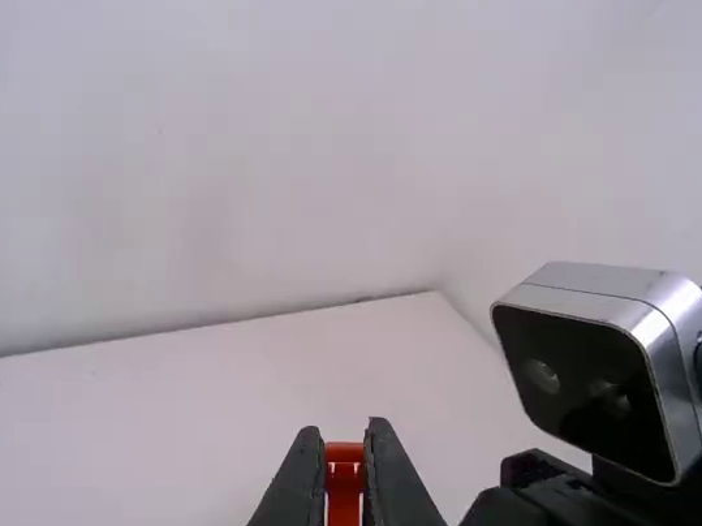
| the spot at (414, 241) z distance from camera | 826 mm. |
| the spot at (237, 190) observed depth | 507 mm. |
| the spot at (192, 248)-to-spot at (464, 237) depth gap | 427 mm. |
| the spot at (633, 128) camera depth | 789 mm. |
| distance from camera to the spot at (97, 168) | 393 mm. |
| depth of the spot at (336, 193) | 613 mm. |
